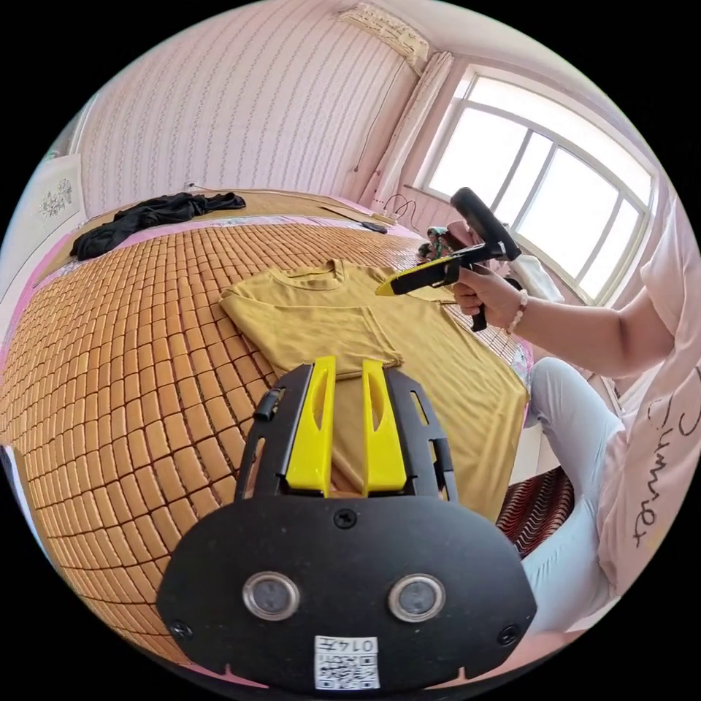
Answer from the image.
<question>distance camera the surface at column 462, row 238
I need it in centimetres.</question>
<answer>77cm</answer>
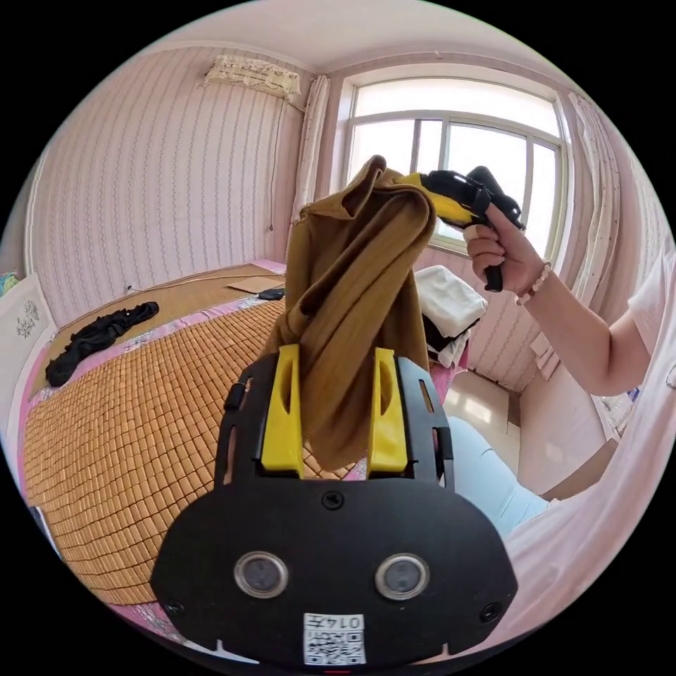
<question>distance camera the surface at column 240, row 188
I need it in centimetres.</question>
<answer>157cm</answer>
